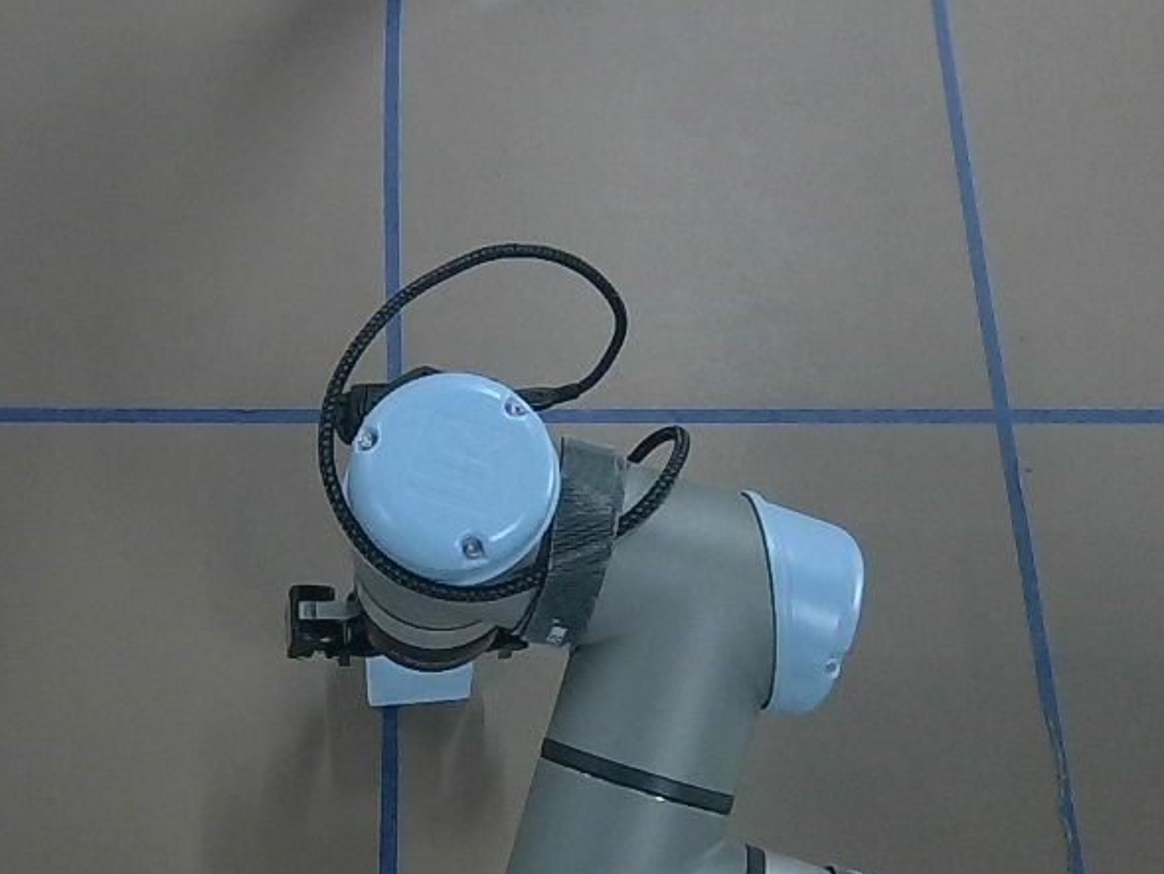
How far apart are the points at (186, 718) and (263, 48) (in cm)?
50.5
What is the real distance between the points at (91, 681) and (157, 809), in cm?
8.9
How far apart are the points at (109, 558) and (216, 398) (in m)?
0.128
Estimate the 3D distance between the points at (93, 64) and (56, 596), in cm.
40.6
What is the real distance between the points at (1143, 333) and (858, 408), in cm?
20.9
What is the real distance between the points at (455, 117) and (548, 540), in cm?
59.4
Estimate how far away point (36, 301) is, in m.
0.930
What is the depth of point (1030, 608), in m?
0.856
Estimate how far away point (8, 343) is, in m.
0.918
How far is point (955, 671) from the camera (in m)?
0.844
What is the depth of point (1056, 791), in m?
0.816
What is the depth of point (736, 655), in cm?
49.0
